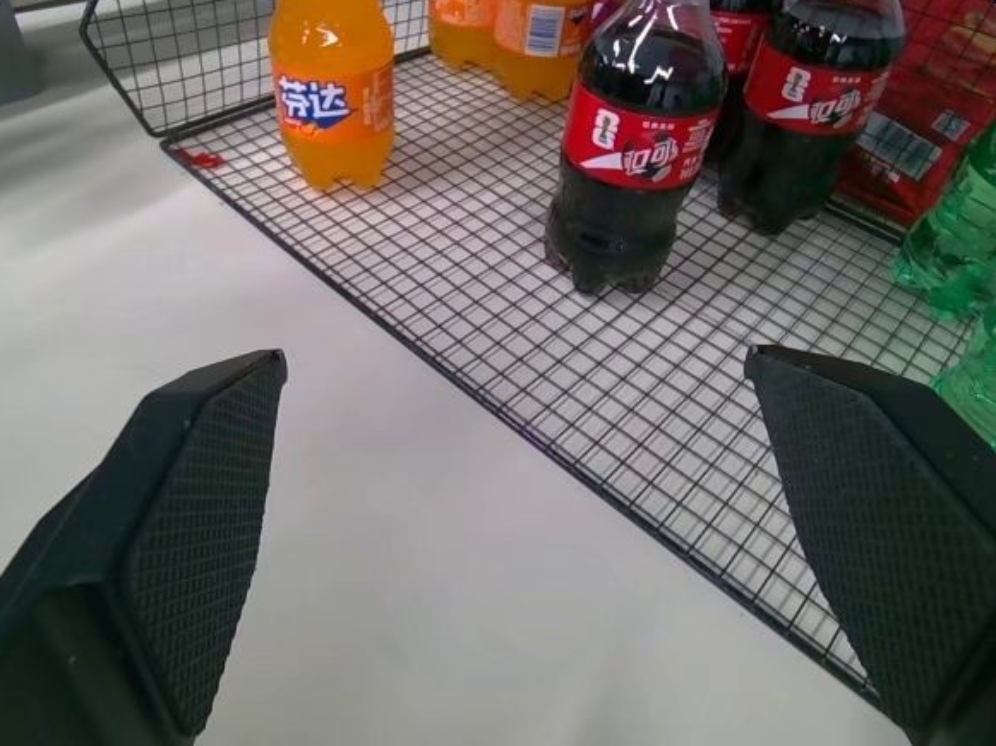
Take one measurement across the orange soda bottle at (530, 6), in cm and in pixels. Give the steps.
True size ≈ 6.1 cm
Edge pixels: (497, 3), (591, 14)
Apparent size = sqrt((591 - 497)^2 + (14 - 3)^2) = 95 px
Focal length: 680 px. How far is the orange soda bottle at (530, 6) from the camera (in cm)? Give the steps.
Depth = focal length * true size / apparent size = 680 * 6.1 / 95 = 43.7 cm
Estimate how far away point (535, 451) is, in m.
0.269
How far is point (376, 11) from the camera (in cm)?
33.1
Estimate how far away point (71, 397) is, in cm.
26.4
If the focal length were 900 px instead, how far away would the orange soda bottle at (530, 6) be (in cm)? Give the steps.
Depth = focal length * true size / apparent size = 900 * 6.1 / 95 = 57.8 cm
